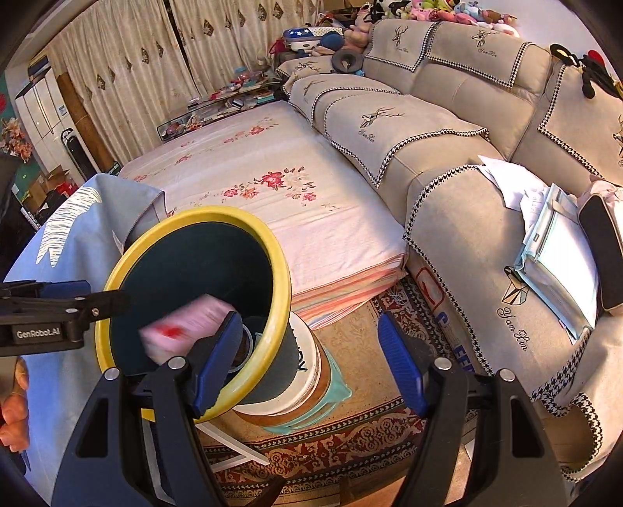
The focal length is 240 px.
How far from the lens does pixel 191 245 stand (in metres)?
0.279

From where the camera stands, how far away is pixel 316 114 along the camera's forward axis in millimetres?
1173

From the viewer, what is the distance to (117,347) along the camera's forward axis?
0.614 ft

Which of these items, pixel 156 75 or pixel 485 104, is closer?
pixel 485 104

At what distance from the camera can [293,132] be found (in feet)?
4.620

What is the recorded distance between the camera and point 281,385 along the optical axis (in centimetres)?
32.9

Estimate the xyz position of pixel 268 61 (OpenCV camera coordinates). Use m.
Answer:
(-0.424, -2.022, 1.877)

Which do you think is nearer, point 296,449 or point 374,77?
point 296,449

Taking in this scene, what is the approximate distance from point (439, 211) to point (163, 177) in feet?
5.360

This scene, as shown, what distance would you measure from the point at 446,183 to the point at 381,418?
28.69 inches

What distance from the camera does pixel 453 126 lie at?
696 millimetres

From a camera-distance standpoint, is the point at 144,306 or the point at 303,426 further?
the point at 303,426

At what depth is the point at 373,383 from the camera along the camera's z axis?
694 millimetres

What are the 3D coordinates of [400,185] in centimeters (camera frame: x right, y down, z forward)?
(28.3, -21.8, 68.9)

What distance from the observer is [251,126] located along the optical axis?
1.600 m

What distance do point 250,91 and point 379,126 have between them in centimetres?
177.7

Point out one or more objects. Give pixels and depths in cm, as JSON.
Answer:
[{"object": "floral mattress", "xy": [280, 203], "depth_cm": 97.2}, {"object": "patterned rug", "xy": [350, 440], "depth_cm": 58.5}, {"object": "beige sofa", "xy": [460, 218], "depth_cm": 48.6}, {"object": "bin", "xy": [280, 268], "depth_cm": 19.4}, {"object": "blurred carton", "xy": [182, 327], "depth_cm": 24.6}]

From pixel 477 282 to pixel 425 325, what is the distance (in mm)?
404
